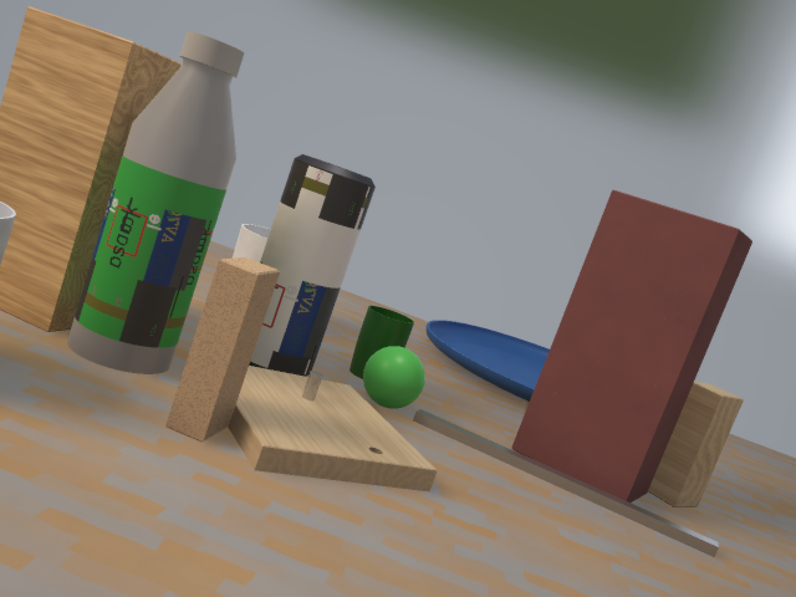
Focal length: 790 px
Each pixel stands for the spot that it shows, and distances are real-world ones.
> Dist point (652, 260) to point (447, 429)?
162 mm
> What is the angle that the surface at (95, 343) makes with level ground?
90 deg
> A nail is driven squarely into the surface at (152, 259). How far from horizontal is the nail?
0 deg
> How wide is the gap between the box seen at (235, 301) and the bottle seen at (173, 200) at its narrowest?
47 mm
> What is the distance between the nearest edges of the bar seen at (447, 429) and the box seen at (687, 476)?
56 mm
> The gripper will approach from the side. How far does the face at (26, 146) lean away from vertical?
0 deg
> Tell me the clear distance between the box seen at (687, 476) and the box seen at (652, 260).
7 mm
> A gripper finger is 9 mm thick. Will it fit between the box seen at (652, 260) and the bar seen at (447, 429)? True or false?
false
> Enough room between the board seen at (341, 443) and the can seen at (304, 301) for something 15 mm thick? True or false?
true
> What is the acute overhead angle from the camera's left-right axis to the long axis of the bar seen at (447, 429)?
20 deg
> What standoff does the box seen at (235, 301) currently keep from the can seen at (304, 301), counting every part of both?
101 mm
